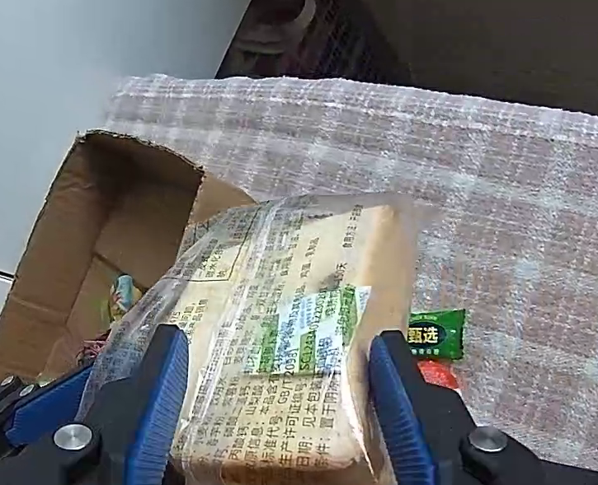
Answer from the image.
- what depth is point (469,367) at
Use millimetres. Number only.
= 235
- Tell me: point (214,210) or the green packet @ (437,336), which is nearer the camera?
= green packet @ (437,336)
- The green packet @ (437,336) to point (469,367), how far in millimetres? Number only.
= 23
